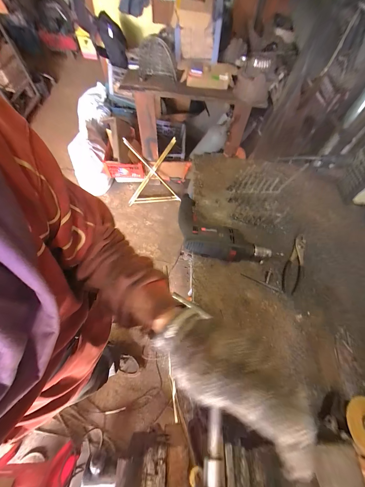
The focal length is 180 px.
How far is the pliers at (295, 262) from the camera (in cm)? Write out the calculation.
Opposite edges: (302, 234), (285, 293)
Real size across the line of sight ≈ 18.0 cm
Size in the image = √((302 − 285)² + (293 − 234)²) = 61 px
Distance from the camera = focal length × real size / size in the image = 180 × 18.0 / 61 = 53.1 cm
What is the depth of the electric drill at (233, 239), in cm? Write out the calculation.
Opposite edges: (183, 195), (279, 257)
Real size across the line of sight ≈ 33.9 cm
Size in the image = √((279 − 183)² + (257 − 195)²) = 114 px
Distance from the camera = focal length × real size / size in the image = 180 × 33.9 / 114 = 53.5 cm
